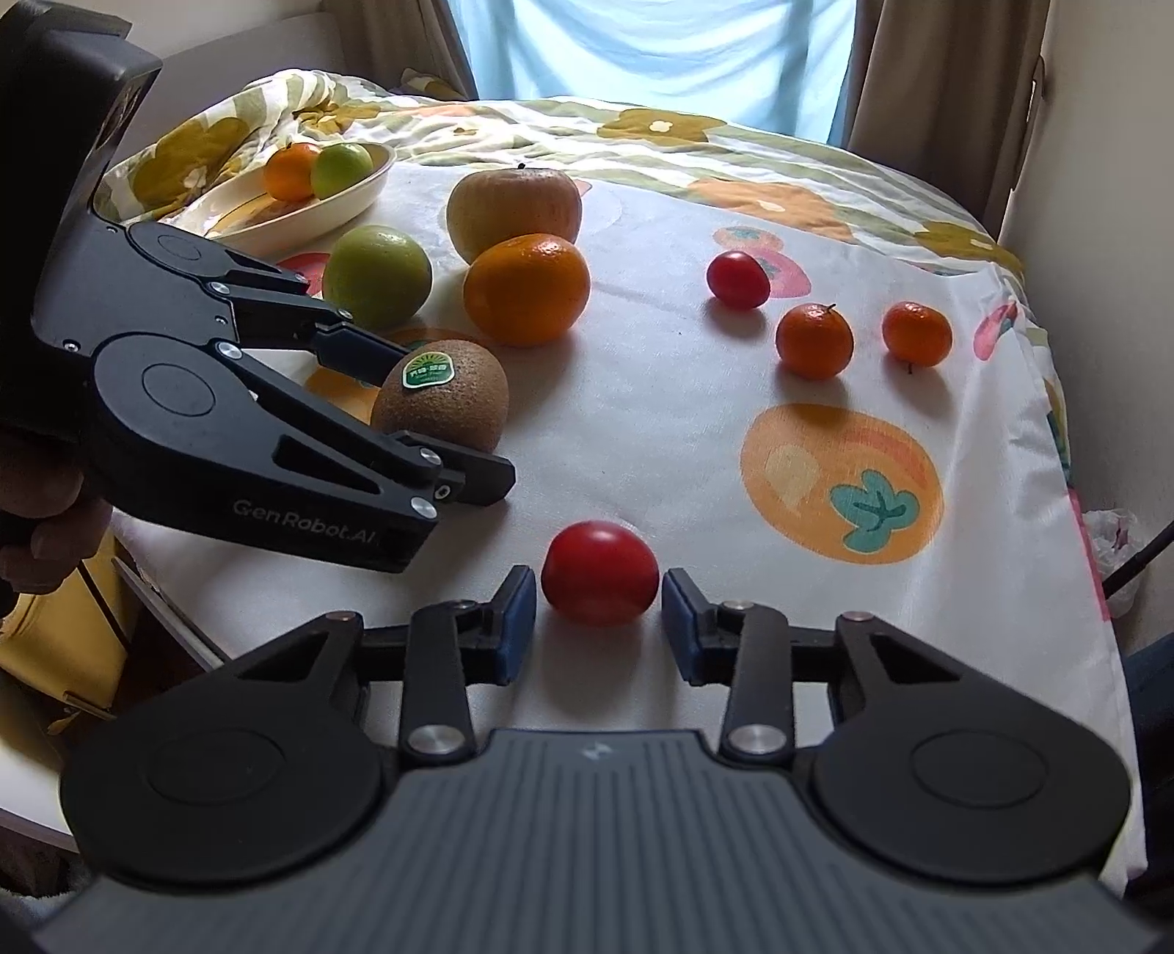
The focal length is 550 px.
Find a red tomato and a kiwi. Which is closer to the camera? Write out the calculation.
Red tomato: at (601, 574), depth ≈ 13.2 cm
Kiwi: at (454, 398), depth ≈ 17.5 cm
Depths: 13.2 < 17.5
Closer: red tomato
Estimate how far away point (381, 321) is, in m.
0.247
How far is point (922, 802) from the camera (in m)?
0.040
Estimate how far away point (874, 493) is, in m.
0.197
